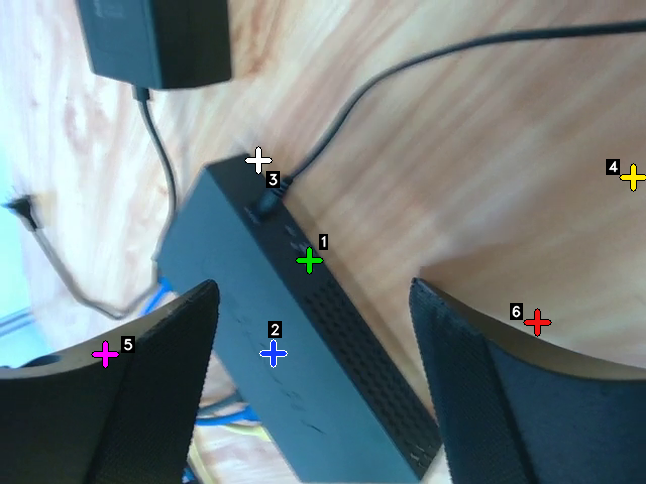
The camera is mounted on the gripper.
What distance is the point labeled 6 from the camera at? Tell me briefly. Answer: The point labeled 6 sits about 12.4 cm away.
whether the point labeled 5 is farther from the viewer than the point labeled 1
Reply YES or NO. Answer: NO.
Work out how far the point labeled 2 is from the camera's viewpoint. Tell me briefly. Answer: Its depth is about 18.9 cm.
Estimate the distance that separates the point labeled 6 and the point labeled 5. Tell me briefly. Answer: Estimated: 12.2 cm.
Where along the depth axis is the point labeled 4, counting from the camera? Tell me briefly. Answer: I'd estimate 9.4 cm.
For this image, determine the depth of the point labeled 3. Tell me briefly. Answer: Around 18.0 cm.
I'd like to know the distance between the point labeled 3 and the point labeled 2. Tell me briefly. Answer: Approximately 9.2 cm.
